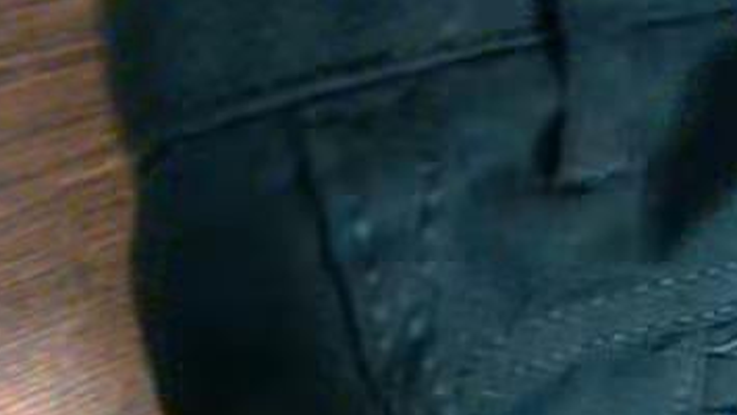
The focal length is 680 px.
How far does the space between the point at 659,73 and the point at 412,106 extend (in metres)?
0.047

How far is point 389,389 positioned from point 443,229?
28mm

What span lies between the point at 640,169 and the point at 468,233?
3.6 cm

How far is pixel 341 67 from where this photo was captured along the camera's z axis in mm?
102

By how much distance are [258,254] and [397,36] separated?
0.128ft

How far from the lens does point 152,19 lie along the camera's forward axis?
0.094 meters

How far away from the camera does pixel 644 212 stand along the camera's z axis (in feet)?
0.399

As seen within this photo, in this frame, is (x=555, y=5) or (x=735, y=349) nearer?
(x=555, y=5)

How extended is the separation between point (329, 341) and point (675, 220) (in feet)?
0.228

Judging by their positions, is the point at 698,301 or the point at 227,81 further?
the point at 698,301

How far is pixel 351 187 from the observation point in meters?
0.106

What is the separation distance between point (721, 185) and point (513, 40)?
5.4cm

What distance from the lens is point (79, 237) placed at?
10.5 cm

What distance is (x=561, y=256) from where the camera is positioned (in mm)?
118

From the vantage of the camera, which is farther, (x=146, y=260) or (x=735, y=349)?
(x=735, y=349)

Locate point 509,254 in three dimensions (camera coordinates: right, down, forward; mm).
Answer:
(25, 8, 116)

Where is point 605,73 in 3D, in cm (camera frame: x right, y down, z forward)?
(4.0, -2.3, 11.2)

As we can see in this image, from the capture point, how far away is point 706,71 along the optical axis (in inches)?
4.68

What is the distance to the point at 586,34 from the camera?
0.357ft

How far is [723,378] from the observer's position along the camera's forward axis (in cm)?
14.0

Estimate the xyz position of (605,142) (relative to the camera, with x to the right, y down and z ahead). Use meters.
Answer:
(0.042, -0.012, 0.115)
